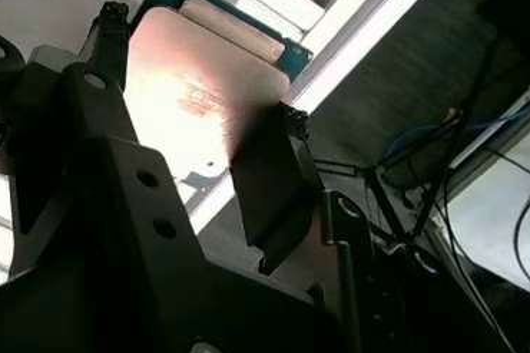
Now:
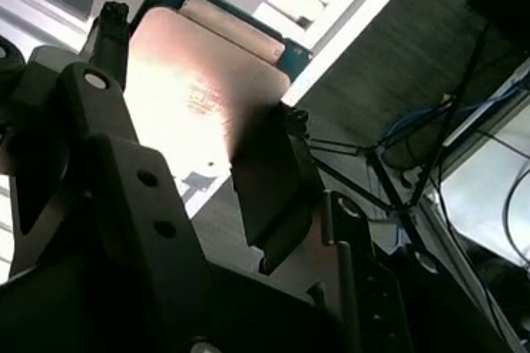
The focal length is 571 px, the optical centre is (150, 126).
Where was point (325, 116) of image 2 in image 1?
[323, 134]
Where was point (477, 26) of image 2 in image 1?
[487, 35]
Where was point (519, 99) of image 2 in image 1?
out of view
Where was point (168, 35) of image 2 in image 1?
moved
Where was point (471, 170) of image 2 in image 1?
[480, 191]
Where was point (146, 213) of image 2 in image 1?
on the gripper
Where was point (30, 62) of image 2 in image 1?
on the gripper
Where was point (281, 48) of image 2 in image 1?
moved
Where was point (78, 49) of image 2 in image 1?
out of view
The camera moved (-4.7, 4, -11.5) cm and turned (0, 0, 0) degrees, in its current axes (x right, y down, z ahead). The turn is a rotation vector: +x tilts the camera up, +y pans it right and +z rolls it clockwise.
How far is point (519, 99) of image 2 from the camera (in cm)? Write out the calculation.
Same point in image 1: out of view, so can't triangulate
Depth ≈ 128.3 cm
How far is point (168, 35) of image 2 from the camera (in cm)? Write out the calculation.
Same point in image 1: it moved, so can't triangulate
Depth ≈ 13.6 cm
